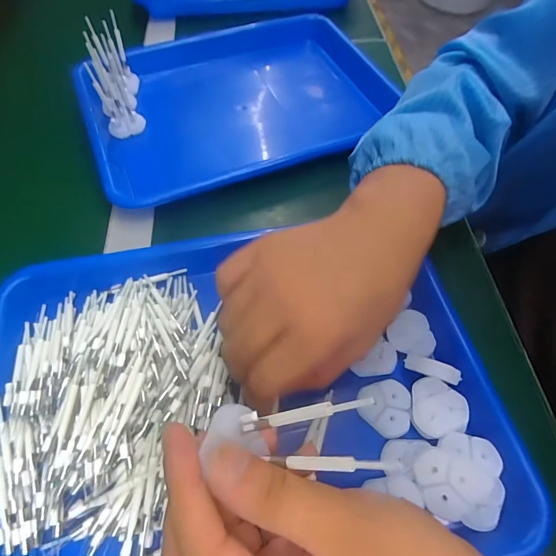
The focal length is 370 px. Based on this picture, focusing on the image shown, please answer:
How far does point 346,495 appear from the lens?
0.150 metres

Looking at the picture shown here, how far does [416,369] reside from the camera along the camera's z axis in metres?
0.261

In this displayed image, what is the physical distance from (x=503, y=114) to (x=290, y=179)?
18.8 cm

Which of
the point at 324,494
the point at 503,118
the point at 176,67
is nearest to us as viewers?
the point at 324,494

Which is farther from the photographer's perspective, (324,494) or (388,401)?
(388,401)

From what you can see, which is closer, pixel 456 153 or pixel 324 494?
pixel 324 494

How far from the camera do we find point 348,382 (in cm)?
26.6

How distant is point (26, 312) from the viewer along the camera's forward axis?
291 mm

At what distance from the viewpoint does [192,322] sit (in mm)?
287

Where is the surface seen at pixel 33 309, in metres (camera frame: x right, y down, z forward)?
(-0.192, 0.024, 0.292)

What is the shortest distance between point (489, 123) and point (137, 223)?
304 millimetres

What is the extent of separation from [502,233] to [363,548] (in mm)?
311

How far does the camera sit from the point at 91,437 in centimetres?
21.6

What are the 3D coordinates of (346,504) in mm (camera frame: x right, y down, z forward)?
(27, 89, 147)

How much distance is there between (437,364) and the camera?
261 mm

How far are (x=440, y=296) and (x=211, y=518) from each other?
0.745 ft

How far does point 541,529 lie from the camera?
20.8cm

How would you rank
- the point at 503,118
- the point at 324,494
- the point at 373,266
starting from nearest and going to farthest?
the point at 324,494 → the point at 373,266 → the point at 503,118

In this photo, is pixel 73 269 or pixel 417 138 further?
pixel 73 269

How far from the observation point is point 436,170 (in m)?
0.252

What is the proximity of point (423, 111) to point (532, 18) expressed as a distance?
0.103 metres

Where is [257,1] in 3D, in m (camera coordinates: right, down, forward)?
(-0.029, -0.395, 0.532)

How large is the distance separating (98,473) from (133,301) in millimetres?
116
